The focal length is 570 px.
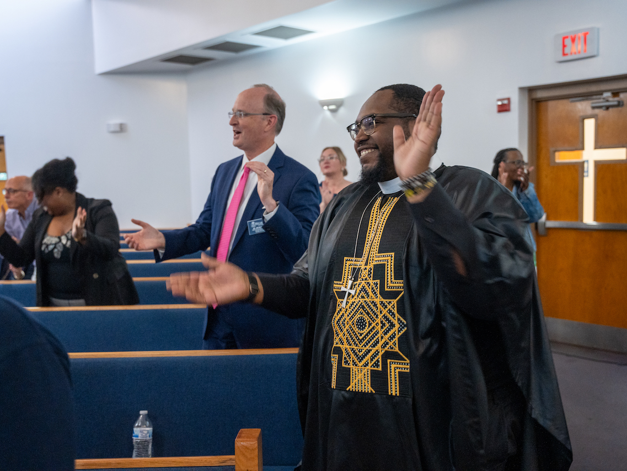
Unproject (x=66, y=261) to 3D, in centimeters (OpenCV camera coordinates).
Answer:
(-131, 14, 307)

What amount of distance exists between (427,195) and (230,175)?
139cm

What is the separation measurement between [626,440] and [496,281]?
2.50 m

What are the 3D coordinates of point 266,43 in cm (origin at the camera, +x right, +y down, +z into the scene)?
(-57, -232, 694)

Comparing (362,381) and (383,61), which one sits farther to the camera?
(383,61)

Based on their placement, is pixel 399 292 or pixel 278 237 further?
pixel 278 237

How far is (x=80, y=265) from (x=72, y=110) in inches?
258

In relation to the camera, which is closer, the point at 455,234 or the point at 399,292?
the point at 455,234

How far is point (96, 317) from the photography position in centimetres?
295

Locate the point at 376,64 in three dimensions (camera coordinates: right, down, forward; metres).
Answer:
(0.68, -1.83, 6.13)

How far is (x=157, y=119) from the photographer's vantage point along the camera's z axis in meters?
8.87

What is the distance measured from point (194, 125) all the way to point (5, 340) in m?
7.92

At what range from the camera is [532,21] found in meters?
4.77

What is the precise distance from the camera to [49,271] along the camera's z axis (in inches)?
124

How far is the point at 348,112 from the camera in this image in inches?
259

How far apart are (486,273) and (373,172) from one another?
0.49 m

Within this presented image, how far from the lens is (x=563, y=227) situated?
4946 mm

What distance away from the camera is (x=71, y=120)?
884 centimetres

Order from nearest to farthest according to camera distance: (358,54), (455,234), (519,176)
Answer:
(455,234) → (519,176) → (358,54)

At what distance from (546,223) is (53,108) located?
735 centimetres

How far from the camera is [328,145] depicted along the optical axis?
6.83m

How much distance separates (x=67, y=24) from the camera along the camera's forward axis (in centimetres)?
883

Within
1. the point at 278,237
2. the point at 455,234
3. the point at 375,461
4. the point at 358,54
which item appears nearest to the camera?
the point at 455,234
